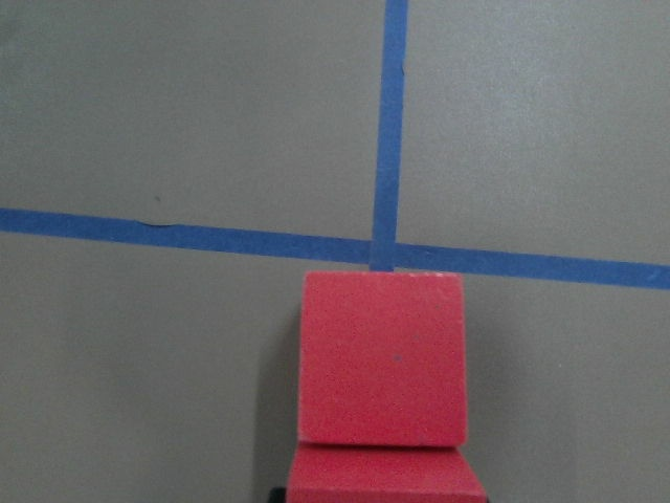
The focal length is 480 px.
Depth check: which is nearer the camera, pixel (537,385) or pixel (300,450)?
=> pixel (300,450)
Can you tell how far pixel (202,125) is from the camera? (Unit: cm) A rough figure will do.
=> 21
Estimate depth: pixel (469,231). (Unit: cm) A rough figure will do.
=> 20
Give the depth of pixel (330,334) relative to the camera. (Unit: cm) A rough figure will do.
=> 15
Give the depth of pixel (185,16) relative to the camera. (Unit: cm) A rough figure will do.
=> 22
What distance separates pixel (22,34) from the camera? (Unit: cm) A rough figure will do.
=> 22
